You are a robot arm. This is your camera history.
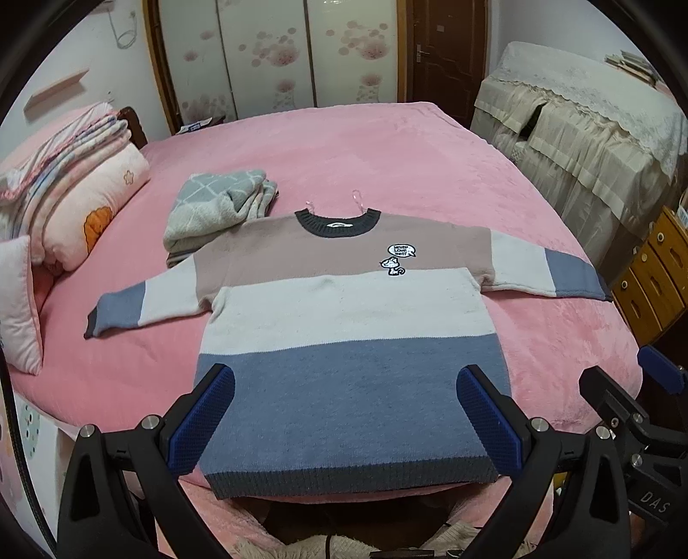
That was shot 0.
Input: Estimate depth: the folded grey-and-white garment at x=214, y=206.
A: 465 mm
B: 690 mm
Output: A
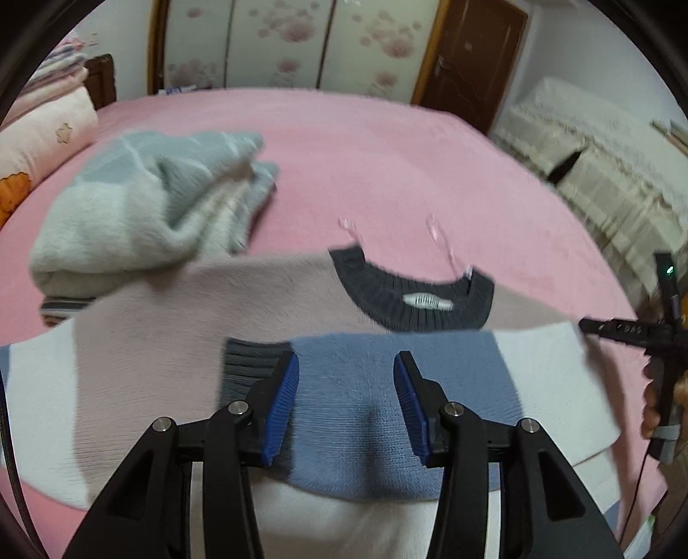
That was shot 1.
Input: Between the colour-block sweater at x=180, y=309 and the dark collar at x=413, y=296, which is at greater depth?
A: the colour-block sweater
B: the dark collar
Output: B
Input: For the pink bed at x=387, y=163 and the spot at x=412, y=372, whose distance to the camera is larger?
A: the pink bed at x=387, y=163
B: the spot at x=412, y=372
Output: A
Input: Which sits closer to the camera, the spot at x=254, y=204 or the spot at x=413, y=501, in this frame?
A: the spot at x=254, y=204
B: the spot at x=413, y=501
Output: B
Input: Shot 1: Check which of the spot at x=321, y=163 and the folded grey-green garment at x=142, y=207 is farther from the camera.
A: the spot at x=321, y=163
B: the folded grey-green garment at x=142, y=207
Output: A
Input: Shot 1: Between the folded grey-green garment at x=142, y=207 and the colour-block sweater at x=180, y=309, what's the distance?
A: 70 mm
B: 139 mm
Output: A
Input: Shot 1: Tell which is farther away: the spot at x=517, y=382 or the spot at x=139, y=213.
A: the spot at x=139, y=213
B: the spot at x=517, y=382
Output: B
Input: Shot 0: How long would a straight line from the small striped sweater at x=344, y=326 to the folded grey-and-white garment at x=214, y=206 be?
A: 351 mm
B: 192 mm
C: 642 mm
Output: A
